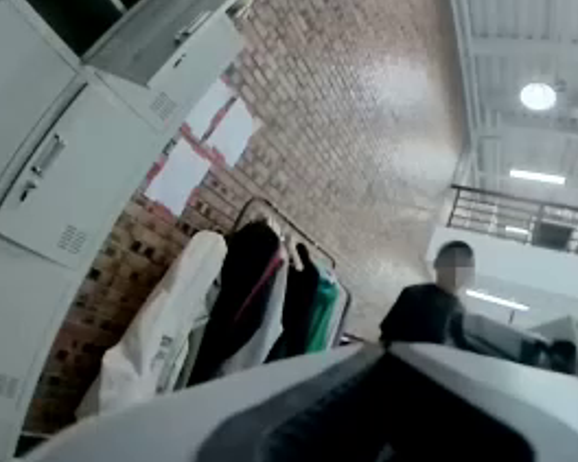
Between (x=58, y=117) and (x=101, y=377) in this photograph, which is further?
(x=101, y=377)

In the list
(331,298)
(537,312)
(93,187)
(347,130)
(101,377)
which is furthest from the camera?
(537,312)

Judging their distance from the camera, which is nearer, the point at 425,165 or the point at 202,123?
the point at 202,123

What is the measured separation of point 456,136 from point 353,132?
10.667ft

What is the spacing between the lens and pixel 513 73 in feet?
13.172

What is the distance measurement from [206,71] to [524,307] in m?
5.145

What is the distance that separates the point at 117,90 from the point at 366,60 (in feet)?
6.536

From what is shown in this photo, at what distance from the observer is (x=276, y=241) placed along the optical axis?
4.550 ft

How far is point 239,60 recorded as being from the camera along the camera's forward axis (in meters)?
1.457

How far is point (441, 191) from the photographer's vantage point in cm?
457.6

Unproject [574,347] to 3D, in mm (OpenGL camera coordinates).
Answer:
(235, -110, -213)

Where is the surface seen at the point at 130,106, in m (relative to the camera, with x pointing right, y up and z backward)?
(-0.428, 0.313, -0.819)

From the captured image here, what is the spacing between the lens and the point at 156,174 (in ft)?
4.383

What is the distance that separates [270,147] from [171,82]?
0.925m

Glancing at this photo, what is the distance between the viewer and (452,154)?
15.152 ft

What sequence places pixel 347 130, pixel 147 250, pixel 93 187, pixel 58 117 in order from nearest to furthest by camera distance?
pixel 58 117 < pixel 93 187 < pixel 147 250 < pixel 347 130

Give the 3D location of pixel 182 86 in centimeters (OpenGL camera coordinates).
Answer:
(-32.1, 40.8, -90.7)

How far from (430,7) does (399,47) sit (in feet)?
3.163

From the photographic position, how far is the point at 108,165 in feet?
2.698

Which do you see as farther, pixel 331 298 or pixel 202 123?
pixel 331 298

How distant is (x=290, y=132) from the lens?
185.7 cm

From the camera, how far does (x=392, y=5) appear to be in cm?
228.7

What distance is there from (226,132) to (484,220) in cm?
482.3
